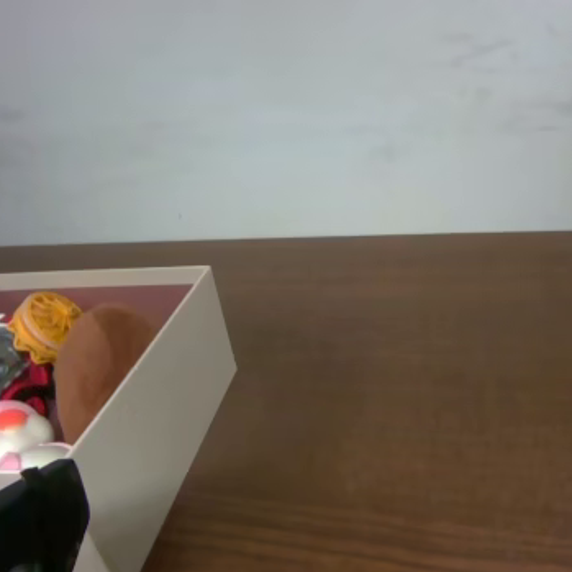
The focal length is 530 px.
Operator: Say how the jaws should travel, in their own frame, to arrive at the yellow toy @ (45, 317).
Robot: Using the gripper's own axes, the move from the fingertips to the yellow toy @ (45, 317) is 21.1 centimeters to the left, 10.0 centimeters down and 26.0 centimeters forward.
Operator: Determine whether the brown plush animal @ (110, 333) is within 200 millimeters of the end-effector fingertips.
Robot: No.
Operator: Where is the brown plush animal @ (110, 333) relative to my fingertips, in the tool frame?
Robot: Go 14.6 centimeters to the left, 9.0 centimeters down and 21.8 centimeters forward.
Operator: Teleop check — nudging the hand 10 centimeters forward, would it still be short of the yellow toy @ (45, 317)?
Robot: Yes.
